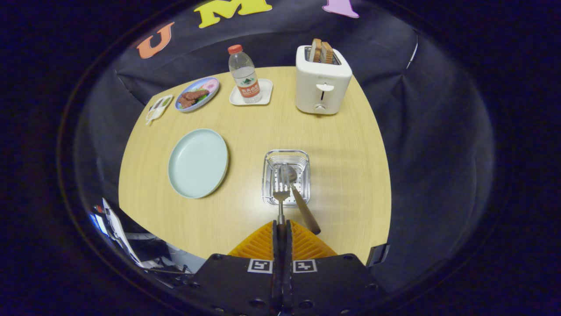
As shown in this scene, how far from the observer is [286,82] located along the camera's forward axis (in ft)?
1.396

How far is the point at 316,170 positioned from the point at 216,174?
24.5 centimetres

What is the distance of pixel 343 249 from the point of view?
9.93 inches

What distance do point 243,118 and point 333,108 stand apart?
0.252 metres

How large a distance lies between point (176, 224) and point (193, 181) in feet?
0.586

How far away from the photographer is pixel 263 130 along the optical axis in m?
0.368

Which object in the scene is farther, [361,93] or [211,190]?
[361,93]

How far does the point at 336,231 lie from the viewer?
0.272 meters

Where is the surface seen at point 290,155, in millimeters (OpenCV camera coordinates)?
(14, -16, 337)

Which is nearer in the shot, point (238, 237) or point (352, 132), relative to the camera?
point (238, 237)

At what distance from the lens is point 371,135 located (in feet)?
1.144

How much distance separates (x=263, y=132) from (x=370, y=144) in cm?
29.8

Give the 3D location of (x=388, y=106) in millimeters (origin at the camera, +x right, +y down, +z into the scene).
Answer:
(615, -370, 595)

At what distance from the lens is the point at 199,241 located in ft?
0.892

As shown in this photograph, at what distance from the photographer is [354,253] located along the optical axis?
0.244 metres

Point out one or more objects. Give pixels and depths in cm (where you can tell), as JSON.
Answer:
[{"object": "small white tray", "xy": [266, 94], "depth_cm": 40.6}, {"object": "wire cutlery holder", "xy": [286, 177]}]

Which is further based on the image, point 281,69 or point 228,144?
point 281,69

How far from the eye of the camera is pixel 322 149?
0.342m
